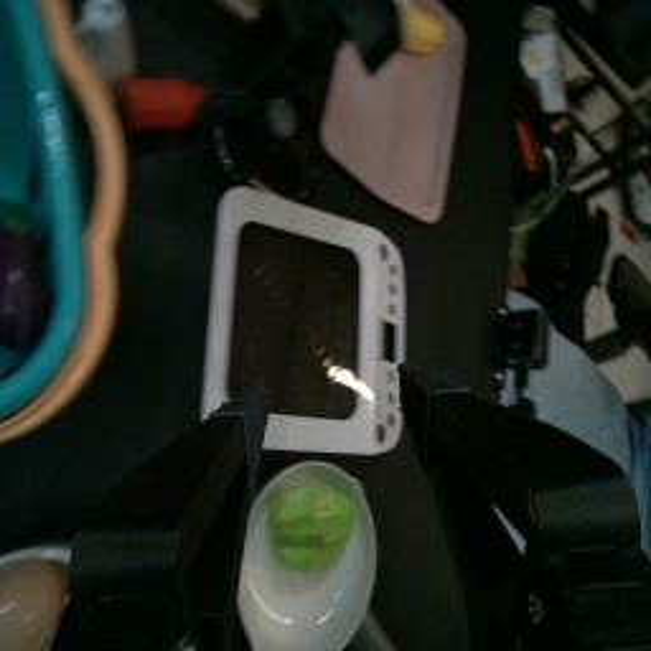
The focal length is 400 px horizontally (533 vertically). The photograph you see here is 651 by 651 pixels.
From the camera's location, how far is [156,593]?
0.225 feet

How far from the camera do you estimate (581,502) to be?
72 mm

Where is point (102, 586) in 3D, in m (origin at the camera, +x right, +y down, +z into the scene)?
(-0.039, 0.034, 0.068)

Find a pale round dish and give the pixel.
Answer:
(265, 593)

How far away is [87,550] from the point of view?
2.72 inches

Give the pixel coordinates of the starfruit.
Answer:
(314, 527)

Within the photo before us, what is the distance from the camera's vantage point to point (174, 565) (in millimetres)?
69

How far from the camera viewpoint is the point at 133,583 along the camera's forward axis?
2.70 inches

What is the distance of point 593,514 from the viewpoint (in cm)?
7.1

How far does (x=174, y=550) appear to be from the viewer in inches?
2.72

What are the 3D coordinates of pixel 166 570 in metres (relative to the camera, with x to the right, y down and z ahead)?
(-0.028, 0.032, 0.069)

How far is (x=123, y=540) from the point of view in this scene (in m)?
0.070
